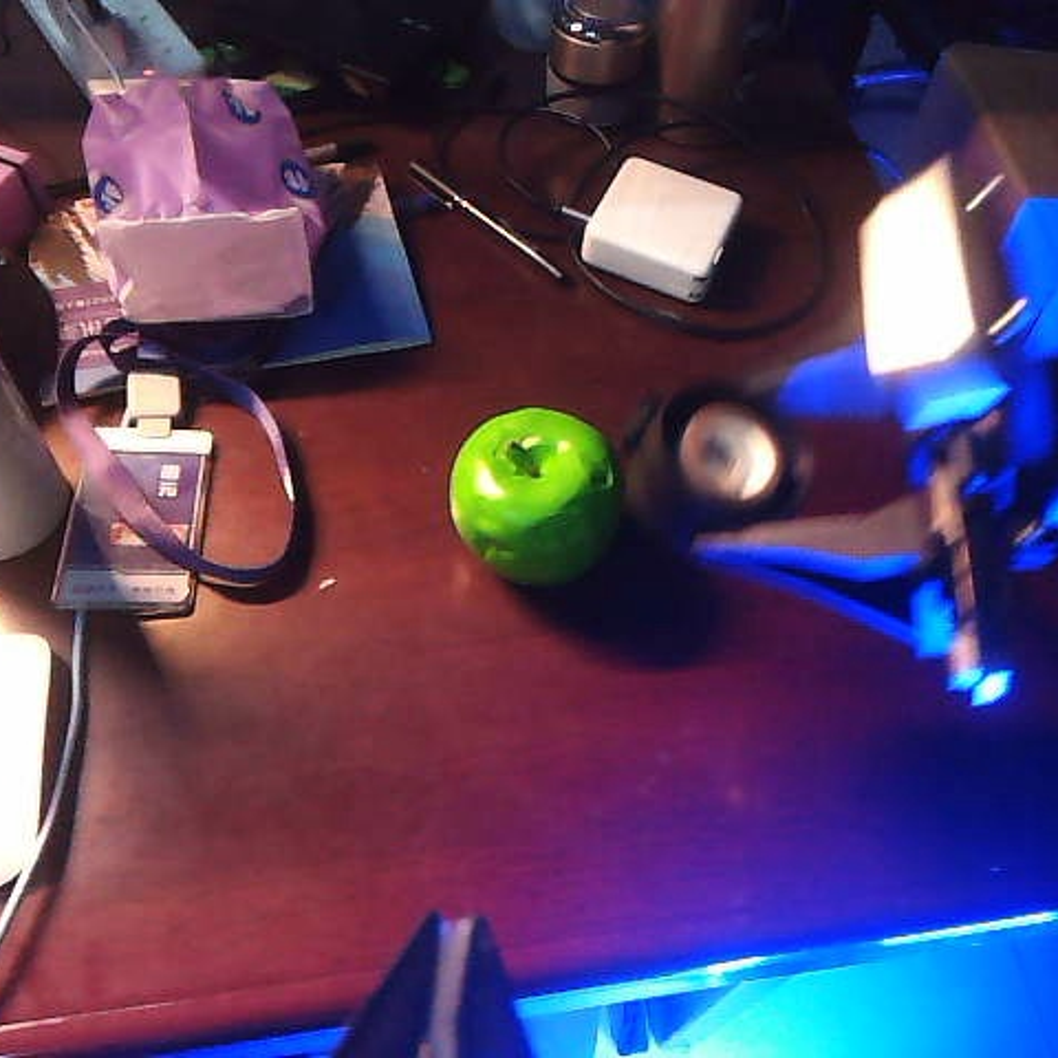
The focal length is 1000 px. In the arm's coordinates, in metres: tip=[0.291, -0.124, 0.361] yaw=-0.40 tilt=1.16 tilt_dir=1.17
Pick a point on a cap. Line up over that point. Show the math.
Cap: at (713, 455)
Going straight down, the gripper lands: below the image
Error right in the image: about 0.065 m
Error up in the image: about 0.210 m
Image right, in the arm's axes = (cos(yaw), sin(yaw)) = (cos(-0.40), sin(-0.40)) = (0.921, -0.389)
Image up, in the arm's axes = (-sin(yaw), cos(yaw)) = (0.389, 0.921)
Move = error right * image right + error up * image up = 0.065 * (0.921, -0.389) + 0.210 * (0.389, 0.921) = (0.142, 0.168) m
Goal = tip + move = (0.291, -0.124) + (0.142, 0.168) = (0.433, 0.044) m
Distance to move = sqrt(0.142^2 + 0.168^2) = 0.220 m
Lined up to begin with (within 0.02 m)? 0.220 >= 0.02, so no
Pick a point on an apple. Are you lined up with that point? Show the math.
Apple: at (536, 494)
Going straight down, the gripper lands: below the image
Error right in the image: about 0.003 m
Error up in the image: about 0.251 m
Image right, in the arm's axes = (cos(yaw), sin(yaw)) = (cos(-0.40), sin(-0.40)) = (0.921, -0.389)
Image up, in the arm's axes = (-sin(yaw), cos(yaw)) = (0.389, 0.921)
Move = error right * image right + error up * image up = 0.003 * (0.921, -0.389) + 0.251 * (0.389, 0.921) = (0.100, 0.230) m
Goal = tip + move = (0.291, -0.124) + (0.100, 0.230) = (0.391, 0.106) m
Distance to move = sqrt(0.100^2 + 0.230^2) = 0.251 m
Lined up (within 0.02 m)? 0.251 >= 0.02, so no
